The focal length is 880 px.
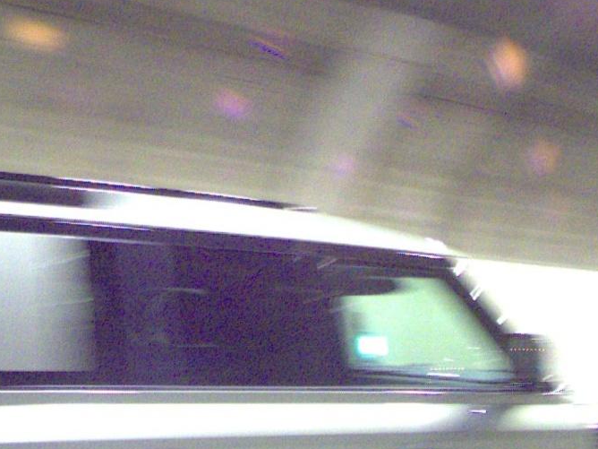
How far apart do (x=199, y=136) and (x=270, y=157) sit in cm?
143

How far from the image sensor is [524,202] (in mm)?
18445

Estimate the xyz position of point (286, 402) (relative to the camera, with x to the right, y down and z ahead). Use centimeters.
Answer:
(-4, 53, 269)

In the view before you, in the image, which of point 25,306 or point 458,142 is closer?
point 25,306

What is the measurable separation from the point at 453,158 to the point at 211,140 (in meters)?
4.99

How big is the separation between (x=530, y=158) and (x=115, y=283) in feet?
52.8

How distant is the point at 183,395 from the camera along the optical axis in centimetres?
228

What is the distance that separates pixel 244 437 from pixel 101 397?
0.45m

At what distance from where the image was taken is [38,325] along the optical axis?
3693 mm

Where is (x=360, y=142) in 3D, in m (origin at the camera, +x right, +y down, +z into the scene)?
(0.98, -1.30, 15.39)

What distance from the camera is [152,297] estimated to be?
7.98ft

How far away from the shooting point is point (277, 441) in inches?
99.4

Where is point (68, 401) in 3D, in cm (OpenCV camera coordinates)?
(-59, 43, 219)

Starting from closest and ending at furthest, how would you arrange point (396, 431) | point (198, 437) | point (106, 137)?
point (198, 437)
point (396, 431)
point (106, 137)

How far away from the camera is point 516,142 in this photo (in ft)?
56.3

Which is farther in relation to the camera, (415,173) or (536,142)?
(536,142)

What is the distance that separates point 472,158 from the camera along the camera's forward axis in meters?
16.9

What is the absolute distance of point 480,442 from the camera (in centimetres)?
313

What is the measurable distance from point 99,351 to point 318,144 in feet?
40.8

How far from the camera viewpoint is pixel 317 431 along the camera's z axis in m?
2.59

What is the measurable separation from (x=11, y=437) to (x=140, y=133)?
1117cm

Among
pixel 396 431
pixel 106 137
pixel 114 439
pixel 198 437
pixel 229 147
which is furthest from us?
pixel 229 147

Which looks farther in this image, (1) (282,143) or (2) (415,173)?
(2) (415,173)
